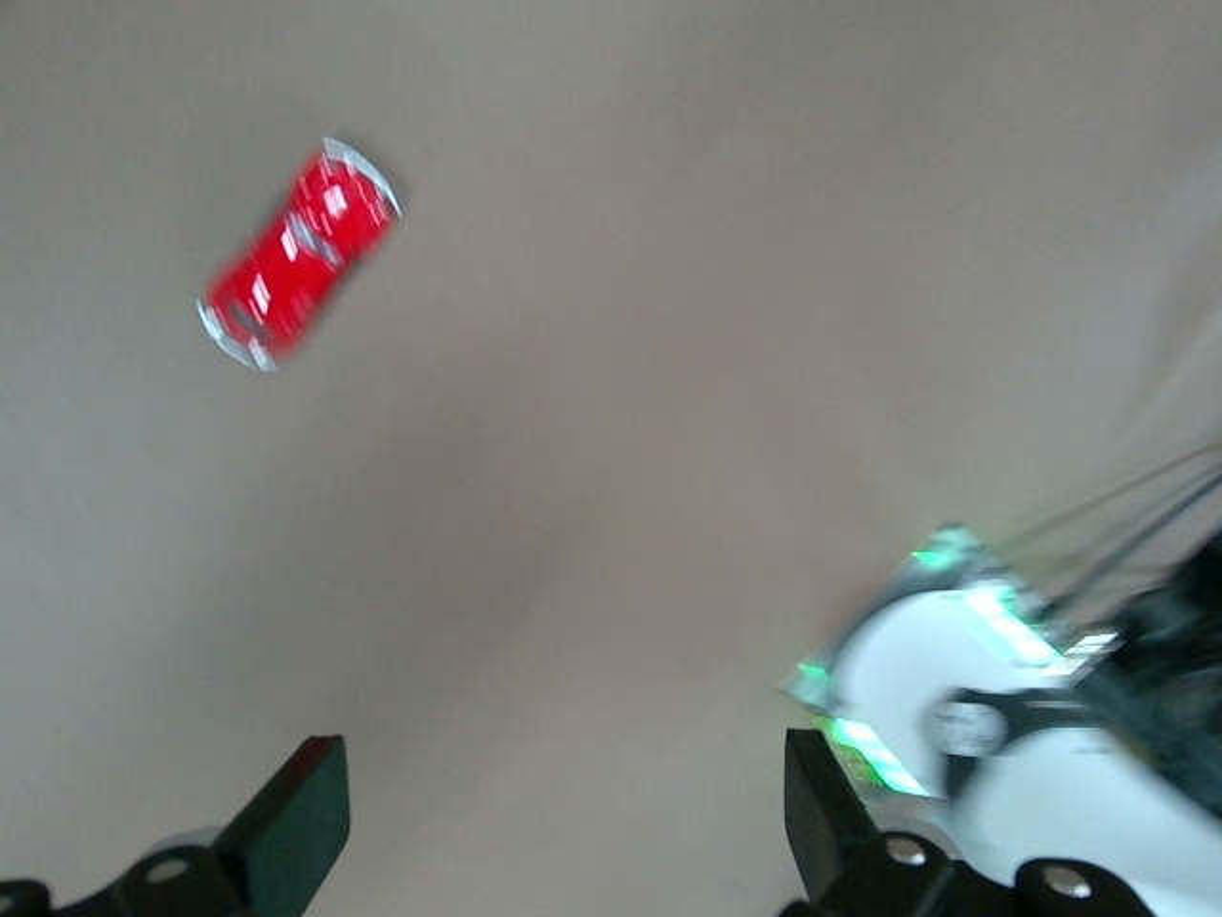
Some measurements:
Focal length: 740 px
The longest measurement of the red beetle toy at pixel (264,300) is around 12.1 cm.
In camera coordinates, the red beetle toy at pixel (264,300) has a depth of 37.5 cm.
